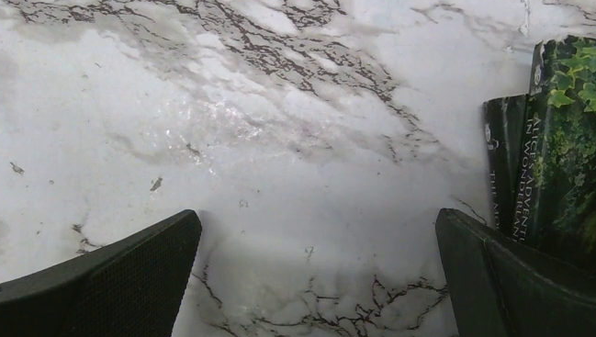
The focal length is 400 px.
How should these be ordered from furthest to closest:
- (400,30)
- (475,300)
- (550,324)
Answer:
(400,30) → (475,300) → (550,324)

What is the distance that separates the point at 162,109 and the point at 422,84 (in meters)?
0.101

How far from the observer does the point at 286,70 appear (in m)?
0.155

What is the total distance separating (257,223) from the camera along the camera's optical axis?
0.512ft

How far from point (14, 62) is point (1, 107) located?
0.060 ft

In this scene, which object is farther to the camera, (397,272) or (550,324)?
(397,272)

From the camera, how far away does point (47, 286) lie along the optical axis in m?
0.081

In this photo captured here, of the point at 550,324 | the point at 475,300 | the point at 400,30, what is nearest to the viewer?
the point at 550,324

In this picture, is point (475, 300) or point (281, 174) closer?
point (475, 300)

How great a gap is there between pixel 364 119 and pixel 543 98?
0.203 ft

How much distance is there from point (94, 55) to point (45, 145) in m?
0.040

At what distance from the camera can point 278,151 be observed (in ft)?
0.509

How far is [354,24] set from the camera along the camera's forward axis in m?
0.152

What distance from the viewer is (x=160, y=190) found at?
0.525 feet

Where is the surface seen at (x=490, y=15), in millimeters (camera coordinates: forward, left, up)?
(147, -74, 59)

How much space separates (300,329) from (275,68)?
3.99 inches

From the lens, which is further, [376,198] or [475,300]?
[376,198]

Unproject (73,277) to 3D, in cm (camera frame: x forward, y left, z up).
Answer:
(8.7, 4.7, -2.3)

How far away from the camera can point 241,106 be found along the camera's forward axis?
0.514 ft

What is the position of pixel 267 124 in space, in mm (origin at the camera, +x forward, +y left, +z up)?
(156, 11, 17)

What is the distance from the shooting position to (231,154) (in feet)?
0.515

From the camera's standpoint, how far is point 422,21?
149 mm

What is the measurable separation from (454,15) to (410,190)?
0.070m
